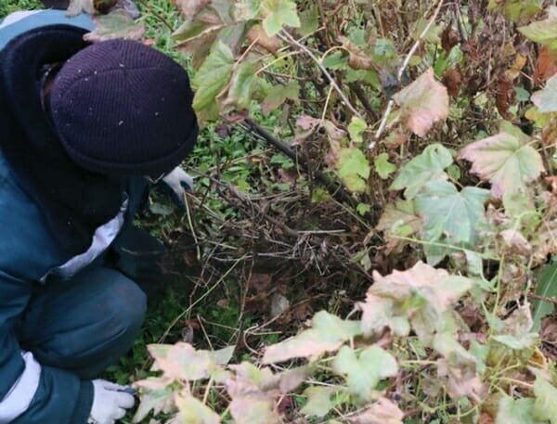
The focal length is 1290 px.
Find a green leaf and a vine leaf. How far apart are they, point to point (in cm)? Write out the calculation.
Green leaf: pixel (314, 339), depth ≈ 134.2 cm
Vine leaf: pixel (413, 300), depth ≈ 134.9 cm
Difference in the image plane ≈ 11.1 cm
Depth difference = 134.9 - 134.2 = 0.7 cm
Distance = √(difference in the image plane² + depth difference²) = √(11.1² + 0.7²) = 11.1 cm
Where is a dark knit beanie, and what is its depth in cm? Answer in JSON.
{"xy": [123, 109], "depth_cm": 170.1}
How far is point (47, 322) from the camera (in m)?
2.11
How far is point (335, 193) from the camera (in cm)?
211.1
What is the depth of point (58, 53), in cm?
184.1
